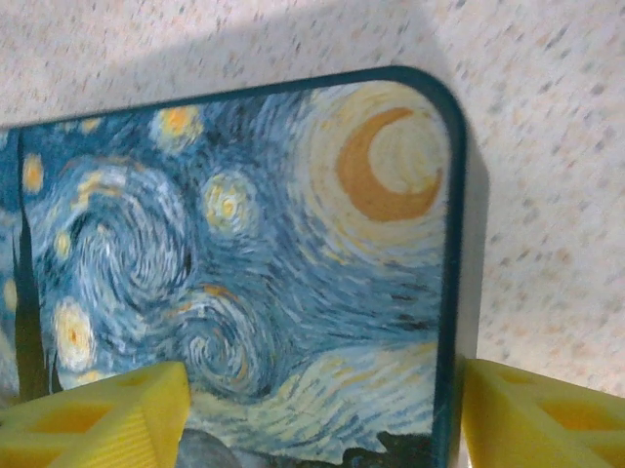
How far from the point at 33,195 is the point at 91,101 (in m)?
0.137

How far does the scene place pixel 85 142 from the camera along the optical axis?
0.109 meters

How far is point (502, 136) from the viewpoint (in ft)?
0.411

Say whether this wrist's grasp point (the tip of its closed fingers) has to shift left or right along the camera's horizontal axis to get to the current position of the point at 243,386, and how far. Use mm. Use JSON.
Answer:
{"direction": "left", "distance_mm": 17}

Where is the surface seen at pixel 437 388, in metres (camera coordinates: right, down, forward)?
(0.021, 0.026, 0.065)

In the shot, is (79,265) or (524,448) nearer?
(524,448)

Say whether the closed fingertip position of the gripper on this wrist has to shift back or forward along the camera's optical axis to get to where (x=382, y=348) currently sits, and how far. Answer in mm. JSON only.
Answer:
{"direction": "back", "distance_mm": 24}

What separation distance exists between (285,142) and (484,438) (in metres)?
0.073

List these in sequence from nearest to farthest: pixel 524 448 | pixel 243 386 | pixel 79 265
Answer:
pixel 524 448 → pixel 243 386 → pixel 79 265

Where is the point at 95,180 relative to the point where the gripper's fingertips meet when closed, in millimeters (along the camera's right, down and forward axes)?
(-63, -51, 15)

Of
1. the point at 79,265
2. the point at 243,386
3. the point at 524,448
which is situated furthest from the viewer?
the point at 79,265

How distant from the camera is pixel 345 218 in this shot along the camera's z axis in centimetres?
7.1

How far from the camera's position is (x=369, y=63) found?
146mm

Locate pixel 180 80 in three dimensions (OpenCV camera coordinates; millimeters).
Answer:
(-69, -81, 196)

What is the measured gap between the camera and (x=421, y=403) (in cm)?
6.6

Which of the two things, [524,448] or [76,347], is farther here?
[76,347]

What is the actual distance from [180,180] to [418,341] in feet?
0.210

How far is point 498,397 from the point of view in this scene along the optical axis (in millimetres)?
72

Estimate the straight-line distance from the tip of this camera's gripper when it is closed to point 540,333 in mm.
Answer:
78

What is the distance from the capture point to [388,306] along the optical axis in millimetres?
68

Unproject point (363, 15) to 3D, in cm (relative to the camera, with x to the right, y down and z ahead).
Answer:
(1.9, -8.6, 14.6)

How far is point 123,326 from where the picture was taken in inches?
4.15

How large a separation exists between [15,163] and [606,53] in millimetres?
191

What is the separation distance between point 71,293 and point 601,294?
161 millimetres

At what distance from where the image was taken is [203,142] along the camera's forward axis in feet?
0.284

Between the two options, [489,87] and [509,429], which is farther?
[489,87]
